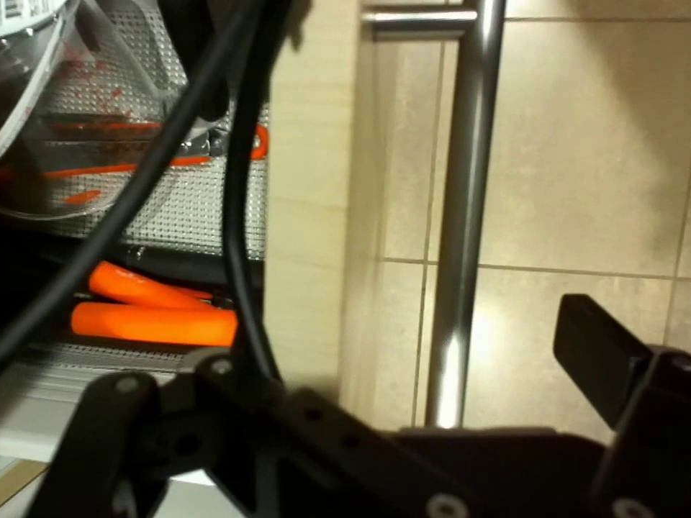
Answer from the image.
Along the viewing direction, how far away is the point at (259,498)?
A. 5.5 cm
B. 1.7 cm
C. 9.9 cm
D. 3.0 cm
C.
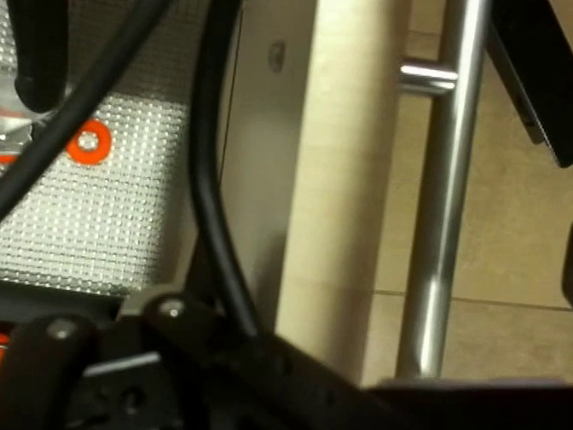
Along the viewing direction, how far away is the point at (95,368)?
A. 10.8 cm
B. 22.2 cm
A.
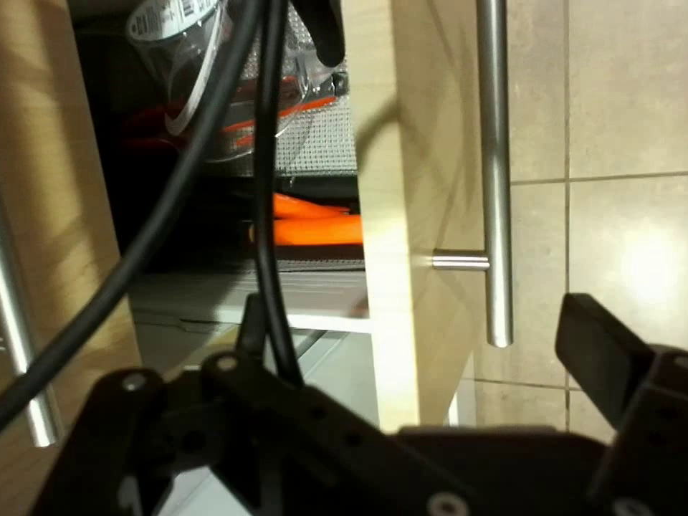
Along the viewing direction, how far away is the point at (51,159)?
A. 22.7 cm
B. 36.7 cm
A.
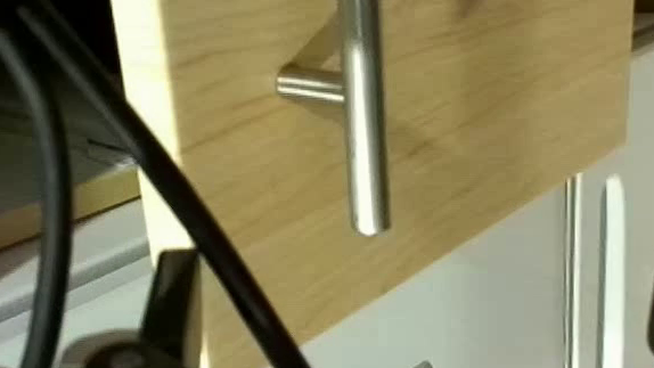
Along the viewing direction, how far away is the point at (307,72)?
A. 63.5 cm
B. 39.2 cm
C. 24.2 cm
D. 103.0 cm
C.
